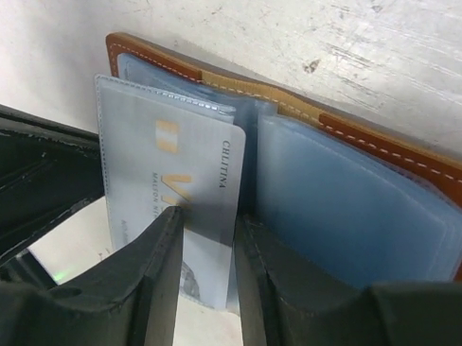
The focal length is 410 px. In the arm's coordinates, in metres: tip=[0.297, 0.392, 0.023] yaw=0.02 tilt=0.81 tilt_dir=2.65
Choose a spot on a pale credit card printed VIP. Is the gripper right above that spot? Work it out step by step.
Pale credit card printed VIP: at (173, 151)
Spot straight below the gripper: (208, 215)
Error right in the picture ≈ -0.009 m
Error up in the picture ≈ 0.025 m
Picture right, in the arm's axes = (cos(yaw), sin(yaw)) = (cos(0.02), sin(0.02)) = (1.000, 0.020)
Picture up, in the arm's axes = (-sin(yaw), cos(yaw)) = (-0.020, 1.000)
Move = error right * picture right + error up * picture up = -0.009 * (1.000, 0.020) + 0.025 * (-0.020, 1.000) = (-0.009, 0.025) m
New position = tip + move = (0.297, 0.392) + (-0.009, 0.025) = (0.288, 0.417) m
Length of the move = sqrt((-0.009)^2 + 0.025^2) = 0.027 m
Lined up (within 0.02 m)? 0.027 >= 0.02, so no
